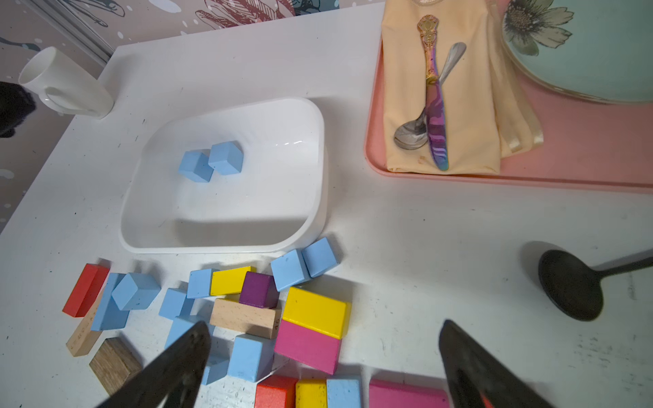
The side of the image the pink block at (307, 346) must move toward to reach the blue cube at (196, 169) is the left.
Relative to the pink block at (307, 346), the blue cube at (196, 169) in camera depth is farther.
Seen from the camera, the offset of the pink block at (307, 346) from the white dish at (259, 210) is 7cm right, 11cm down and 8cm back.
